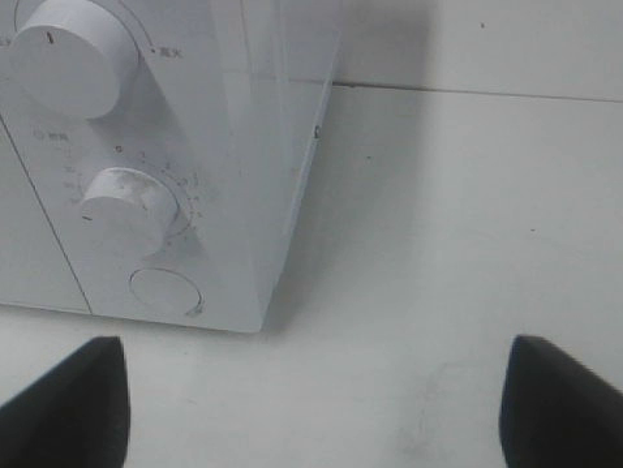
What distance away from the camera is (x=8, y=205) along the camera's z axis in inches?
11.58

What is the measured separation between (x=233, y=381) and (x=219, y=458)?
4.1 cm

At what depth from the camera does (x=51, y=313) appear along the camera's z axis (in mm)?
371

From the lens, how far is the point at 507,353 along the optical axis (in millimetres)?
344

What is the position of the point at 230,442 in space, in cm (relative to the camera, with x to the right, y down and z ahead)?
(-3.9, 9.9, 31.4)

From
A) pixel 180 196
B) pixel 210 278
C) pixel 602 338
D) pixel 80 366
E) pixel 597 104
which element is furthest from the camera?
pixel 597 104

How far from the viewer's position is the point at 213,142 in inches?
9.69

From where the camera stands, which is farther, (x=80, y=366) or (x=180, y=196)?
(x=180, y=196)

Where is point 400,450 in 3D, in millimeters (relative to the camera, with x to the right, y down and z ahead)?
(42, 101, 308)

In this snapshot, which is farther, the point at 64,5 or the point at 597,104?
the point at 597,104

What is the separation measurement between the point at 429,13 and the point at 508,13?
0.232 ft

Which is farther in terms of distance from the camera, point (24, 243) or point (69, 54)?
point (24, 243)

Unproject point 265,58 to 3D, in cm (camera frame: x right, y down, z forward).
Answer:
(-2.0, -7.7, 28.1)

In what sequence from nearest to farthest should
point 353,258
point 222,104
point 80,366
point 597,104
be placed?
point 80,366, point 222,104, point 353,258, point 597,104

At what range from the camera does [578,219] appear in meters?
0.411

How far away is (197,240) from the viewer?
11.34 inches

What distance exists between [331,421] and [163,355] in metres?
0.097

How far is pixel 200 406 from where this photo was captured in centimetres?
32.8

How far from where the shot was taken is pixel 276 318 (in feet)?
1.192

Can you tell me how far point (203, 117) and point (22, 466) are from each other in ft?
0.565

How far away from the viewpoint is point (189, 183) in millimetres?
263

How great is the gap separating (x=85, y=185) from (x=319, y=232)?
16.9 centimetres
